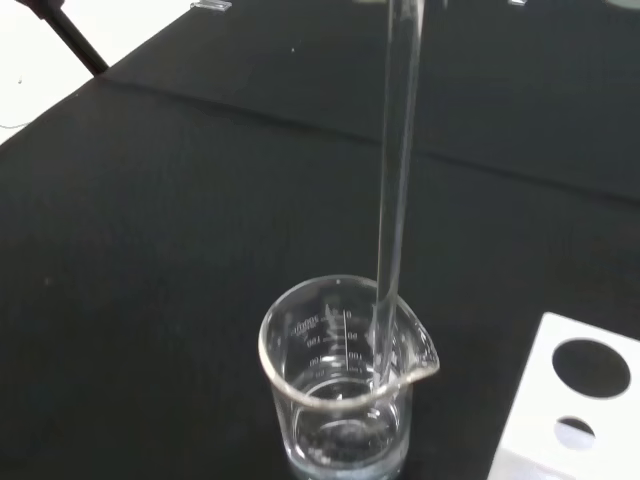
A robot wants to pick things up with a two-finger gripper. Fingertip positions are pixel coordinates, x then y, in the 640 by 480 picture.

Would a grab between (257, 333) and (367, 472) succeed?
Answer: Yes

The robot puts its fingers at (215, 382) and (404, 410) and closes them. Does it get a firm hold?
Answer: No

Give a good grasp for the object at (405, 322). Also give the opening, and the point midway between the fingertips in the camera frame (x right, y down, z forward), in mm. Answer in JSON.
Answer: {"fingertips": [[250, 377], [449, 368]], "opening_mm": 90, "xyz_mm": [12, 60, 277]}

